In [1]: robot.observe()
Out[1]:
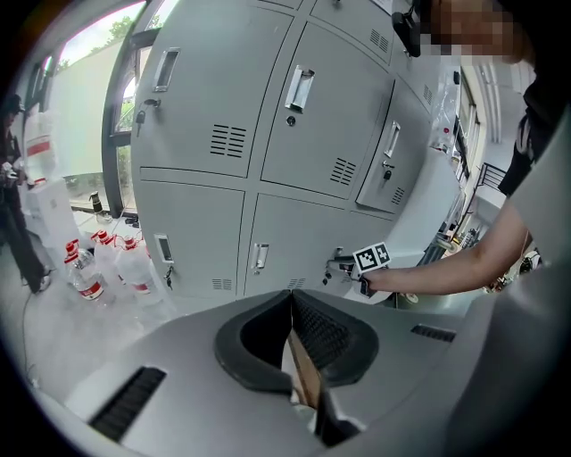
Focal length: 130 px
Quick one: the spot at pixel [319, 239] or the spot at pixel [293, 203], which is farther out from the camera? The spot at pixel [319, 239].
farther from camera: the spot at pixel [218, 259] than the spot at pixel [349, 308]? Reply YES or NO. YES.
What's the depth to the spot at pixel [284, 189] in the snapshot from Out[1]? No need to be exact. Around 13 inches.
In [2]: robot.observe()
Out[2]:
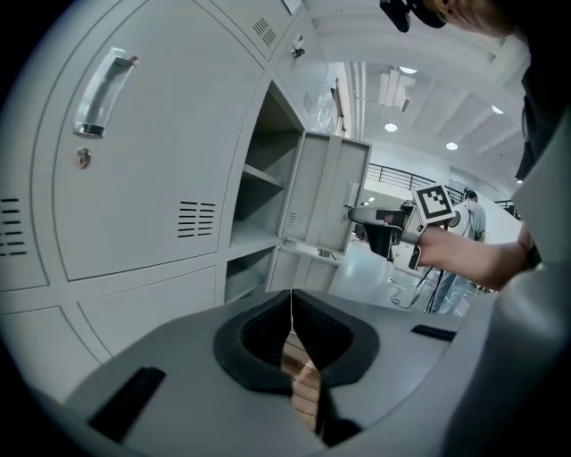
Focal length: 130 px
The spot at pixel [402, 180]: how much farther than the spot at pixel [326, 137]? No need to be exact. Around 172 inches.
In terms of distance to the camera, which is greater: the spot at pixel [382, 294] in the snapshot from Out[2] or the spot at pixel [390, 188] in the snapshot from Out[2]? The spot at pixel [390, 188] in the snapshot from Out[2].
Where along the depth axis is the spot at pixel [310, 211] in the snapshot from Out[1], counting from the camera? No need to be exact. Around 15 inches.
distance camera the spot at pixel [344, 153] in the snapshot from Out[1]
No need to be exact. Around 12 inches.
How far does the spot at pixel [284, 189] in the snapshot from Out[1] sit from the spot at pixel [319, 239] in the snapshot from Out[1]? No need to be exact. Around 8 inches.
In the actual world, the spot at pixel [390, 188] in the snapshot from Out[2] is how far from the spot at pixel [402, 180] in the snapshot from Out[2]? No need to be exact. Around 29 inches.
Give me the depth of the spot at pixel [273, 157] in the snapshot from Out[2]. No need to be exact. Around 22 inches.
